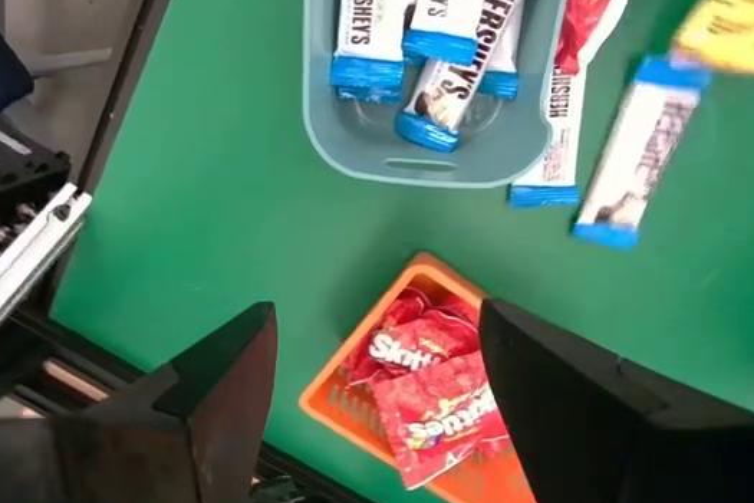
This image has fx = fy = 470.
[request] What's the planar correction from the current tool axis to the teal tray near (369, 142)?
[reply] Right 9 mm; up 24 mm
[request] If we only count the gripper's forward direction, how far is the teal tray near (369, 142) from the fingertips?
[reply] ~146 mm
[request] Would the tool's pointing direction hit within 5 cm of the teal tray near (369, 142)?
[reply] Yes
